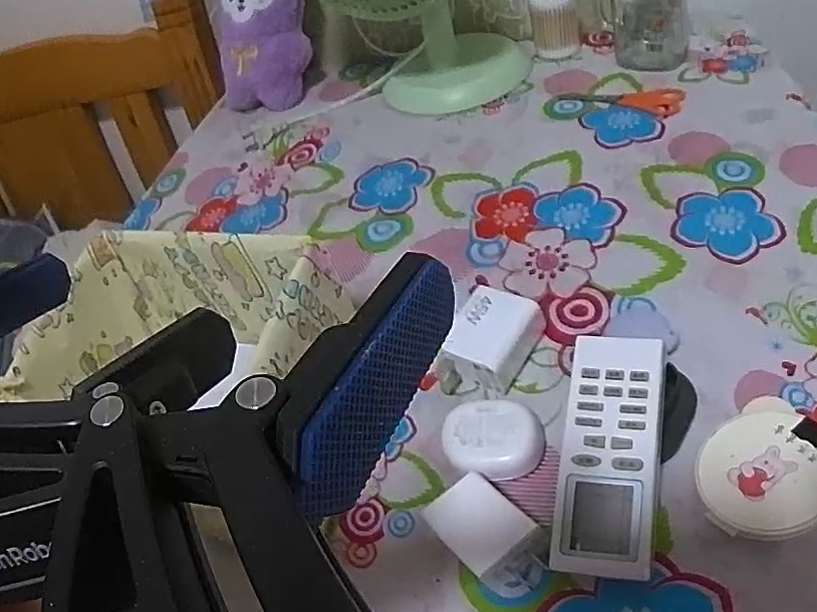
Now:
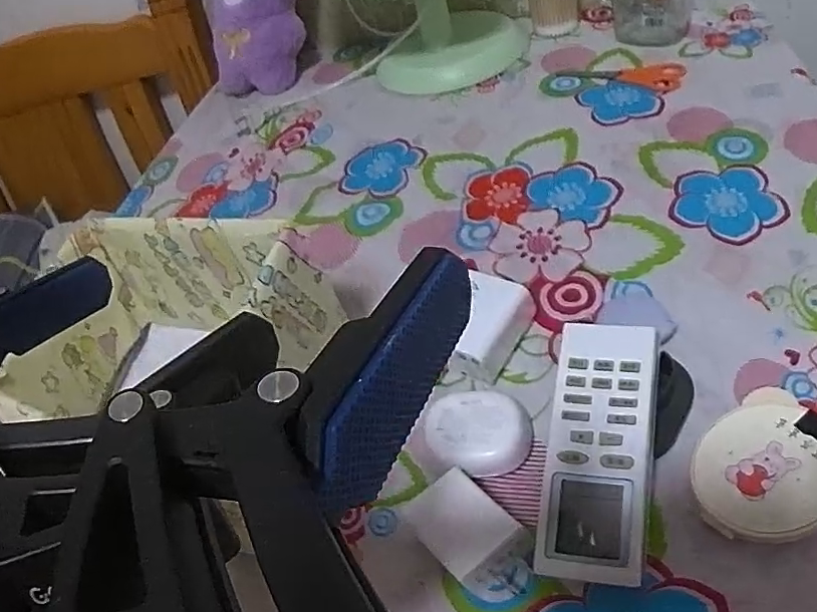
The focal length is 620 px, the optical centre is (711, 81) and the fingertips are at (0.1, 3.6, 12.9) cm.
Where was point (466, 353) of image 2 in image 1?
[480, 364]
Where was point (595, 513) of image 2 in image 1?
[607, 512]
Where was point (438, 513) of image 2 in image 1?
[456, 514]
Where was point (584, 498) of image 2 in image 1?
[597, 498]
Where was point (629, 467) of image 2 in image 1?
[639, 469]
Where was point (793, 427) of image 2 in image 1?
[790, 433]
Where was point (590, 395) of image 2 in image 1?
[602, 403]
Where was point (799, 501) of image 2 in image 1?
[796, 501]
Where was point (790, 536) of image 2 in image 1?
[788, 533]
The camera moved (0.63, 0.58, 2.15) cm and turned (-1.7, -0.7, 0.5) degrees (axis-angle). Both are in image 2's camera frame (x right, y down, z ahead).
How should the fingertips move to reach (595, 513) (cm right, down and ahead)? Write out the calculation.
In image 1: (607, 512)
Lens distortion: too large to triangulate
Estimated depth: about 20.4 cm
Right of the camera: about -4.7 cm
Down from the camera: about 17.5 cm
From the fingertips = (right, down, depth) - fingertips = (-4.7, 17.5, 20.4) - (0.1, 3.6, 12.9) = (-4.8, 13.9, 7.5) cm
Would the fingertips close on that exact spot? no
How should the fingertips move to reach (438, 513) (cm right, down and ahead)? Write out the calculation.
In image 1: (456, 514)
Lens distortion: too large to triangulate
Estimated depth: about 19.6 cm
Right of the camera: about -11.6 cm
Down from the camera: about 18.3 cm
From the fingertips = (right, down, depth) - fingertips = (-11.6, 18.3, 19.6) - (0.1, 3.6, 12.9) = (-11.7, 14.7, 6.7) cm
Would the fingertips close on that exact spot? no
